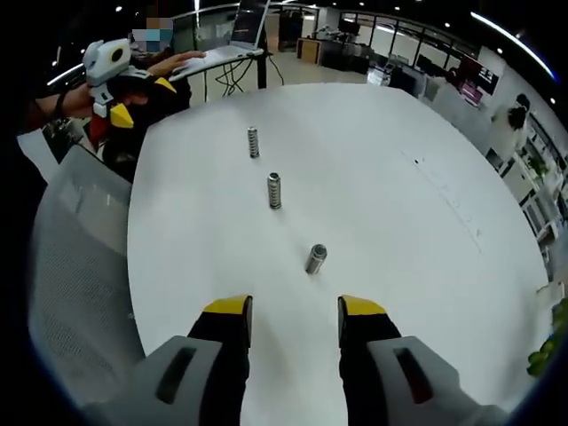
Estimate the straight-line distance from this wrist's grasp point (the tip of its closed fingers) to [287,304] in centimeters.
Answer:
7.5

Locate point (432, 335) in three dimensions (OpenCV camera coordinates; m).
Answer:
(0.190, 0.159, 0.160)

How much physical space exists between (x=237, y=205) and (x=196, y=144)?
205mm

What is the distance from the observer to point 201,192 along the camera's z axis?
0.271 m

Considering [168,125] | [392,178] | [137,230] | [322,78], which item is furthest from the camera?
[322,78]

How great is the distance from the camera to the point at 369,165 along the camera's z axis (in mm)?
322

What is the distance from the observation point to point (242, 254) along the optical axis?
221 mm

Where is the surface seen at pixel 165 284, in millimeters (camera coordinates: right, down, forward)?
(-161, 86, 190)

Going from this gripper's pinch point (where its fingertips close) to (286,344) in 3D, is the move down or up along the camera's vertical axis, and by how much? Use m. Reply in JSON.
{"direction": "down", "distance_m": 0.073}

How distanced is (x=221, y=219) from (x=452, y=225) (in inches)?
15.67

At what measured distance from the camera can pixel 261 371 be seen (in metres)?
0.147

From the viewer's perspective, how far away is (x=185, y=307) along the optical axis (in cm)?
17.8

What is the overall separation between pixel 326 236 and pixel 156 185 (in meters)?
0.308

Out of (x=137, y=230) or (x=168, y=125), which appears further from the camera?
(x=168, y=125)

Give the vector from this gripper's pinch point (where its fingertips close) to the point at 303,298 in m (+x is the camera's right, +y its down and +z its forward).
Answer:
(0.009, 0.029, 0.070)

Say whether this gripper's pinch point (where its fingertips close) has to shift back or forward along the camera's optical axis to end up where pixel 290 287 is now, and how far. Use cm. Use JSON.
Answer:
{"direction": "forward", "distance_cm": 7.7}

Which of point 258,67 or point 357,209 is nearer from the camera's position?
point 357,209

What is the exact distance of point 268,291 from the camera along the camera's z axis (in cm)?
19.8

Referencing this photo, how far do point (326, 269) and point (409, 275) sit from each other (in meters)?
0.120

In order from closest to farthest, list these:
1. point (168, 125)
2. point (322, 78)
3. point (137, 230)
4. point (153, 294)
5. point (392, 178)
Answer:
point (153, 294) → point (137, 230) → point (392, 178) → point (168, 125) → point (322, 78)

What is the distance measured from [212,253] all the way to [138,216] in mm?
169

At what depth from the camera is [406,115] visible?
1.644 ft

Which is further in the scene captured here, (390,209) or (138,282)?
(390,209)

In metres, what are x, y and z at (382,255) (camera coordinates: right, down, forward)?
(0.122, 0.051, 0.227)

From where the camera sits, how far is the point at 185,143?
34.6 centimetres

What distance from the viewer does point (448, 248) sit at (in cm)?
23.2

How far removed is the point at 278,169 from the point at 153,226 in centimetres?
22.4
